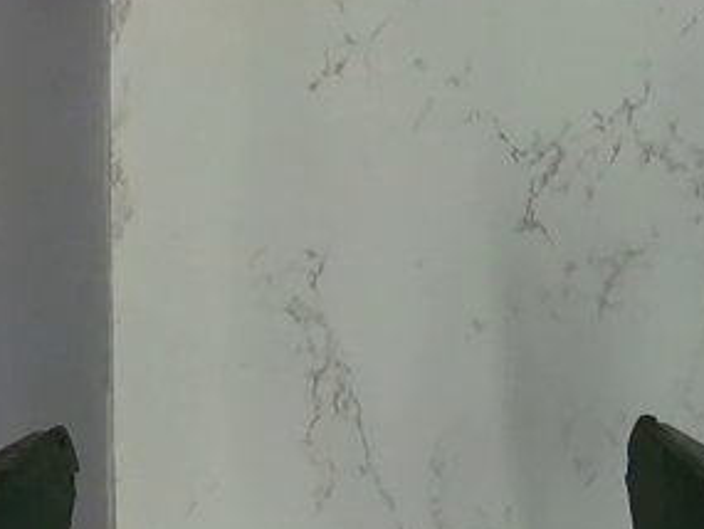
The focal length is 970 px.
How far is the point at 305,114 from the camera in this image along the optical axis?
30.2cm

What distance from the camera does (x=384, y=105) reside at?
28.5 cm

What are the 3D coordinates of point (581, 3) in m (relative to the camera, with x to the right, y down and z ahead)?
(0.059, -0.067, 0.253)

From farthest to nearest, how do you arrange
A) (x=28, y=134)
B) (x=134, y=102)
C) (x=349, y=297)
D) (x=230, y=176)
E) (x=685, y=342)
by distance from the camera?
(x=28, y=134), (x=134, y=102), (x=230, y=176), (x=349, y=297), (x=685, y=342)

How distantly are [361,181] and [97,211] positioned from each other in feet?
0.482

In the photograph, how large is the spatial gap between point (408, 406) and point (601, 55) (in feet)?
0.348

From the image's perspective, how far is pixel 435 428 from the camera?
26.5 cm

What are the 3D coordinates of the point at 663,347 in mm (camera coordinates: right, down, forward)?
(75, 20, 231)

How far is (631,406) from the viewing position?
234 millimetres

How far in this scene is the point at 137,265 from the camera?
1.110 ft

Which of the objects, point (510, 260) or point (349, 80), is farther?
point (349, 80)

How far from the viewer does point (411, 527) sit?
10.46 inches

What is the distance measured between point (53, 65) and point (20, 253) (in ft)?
0.266

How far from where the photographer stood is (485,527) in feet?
0.830

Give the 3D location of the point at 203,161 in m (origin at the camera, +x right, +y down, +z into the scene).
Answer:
(-0.049, -0.034, 0.325)

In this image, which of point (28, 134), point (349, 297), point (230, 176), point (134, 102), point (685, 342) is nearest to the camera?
point (685, 342)

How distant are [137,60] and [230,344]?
0.111m

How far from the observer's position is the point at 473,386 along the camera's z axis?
259mm

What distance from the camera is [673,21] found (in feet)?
0.782

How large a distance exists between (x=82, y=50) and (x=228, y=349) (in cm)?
17.4

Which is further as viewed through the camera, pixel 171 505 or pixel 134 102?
pixel 134 102

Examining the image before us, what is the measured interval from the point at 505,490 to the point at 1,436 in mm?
205

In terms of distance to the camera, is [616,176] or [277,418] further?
[277,418]
